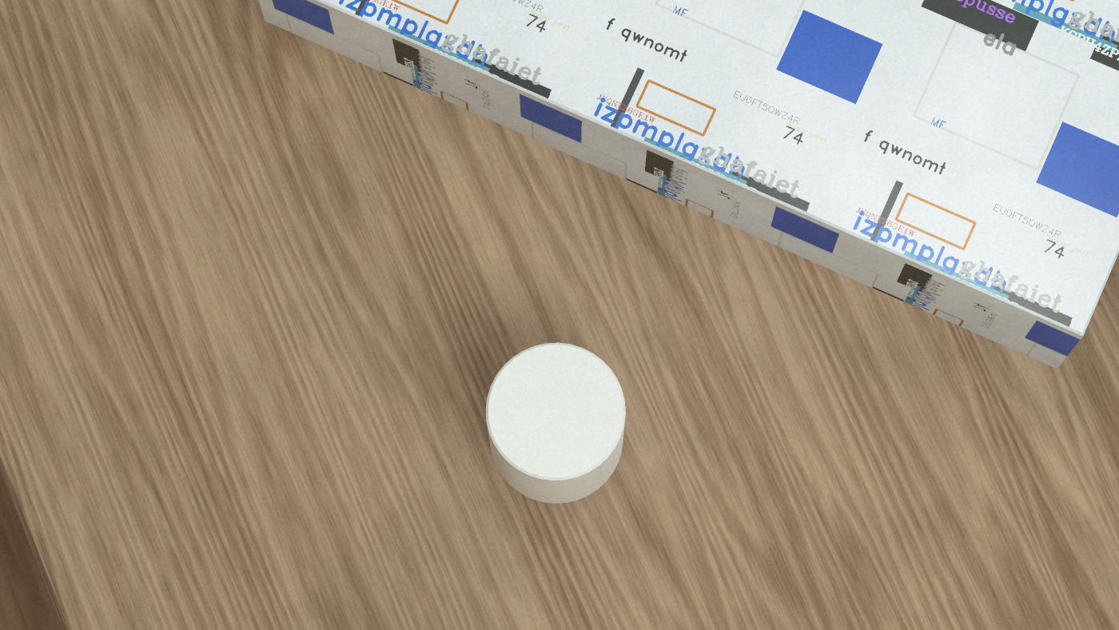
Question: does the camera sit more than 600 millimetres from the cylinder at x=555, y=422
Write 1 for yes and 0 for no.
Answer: 1

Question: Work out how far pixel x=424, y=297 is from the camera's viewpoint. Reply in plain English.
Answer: From the lens, pixel x=424, y=297 is about 1076 millimetres away.

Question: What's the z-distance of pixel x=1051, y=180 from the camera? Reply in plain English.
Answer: From the lens, pixel x=1051, y=180 is about 1024 millimetres away.

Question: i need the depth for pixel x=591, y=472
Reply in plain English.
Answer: Along the camera's viewing axis, pixel x=591, y=472 is 1015 millimetres out.

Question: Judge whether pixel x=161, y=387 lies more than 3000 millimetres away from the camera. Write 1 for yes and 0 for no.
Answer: 0

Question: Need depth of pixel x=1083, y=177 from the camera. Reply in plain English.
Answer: In camera coordinates, pixel x=1083, y=177 has a depth of 1024 millimetres.

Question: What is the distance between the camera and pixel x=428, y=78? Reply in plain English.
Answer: In camera coordinates, pixel x=428, y=78 has a depth of 1071 millimetres.

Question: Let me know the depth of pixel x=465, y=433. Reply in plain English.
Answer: As far as I can tell, pixel x=465, y=433 is 1066 millimetres from the camera.

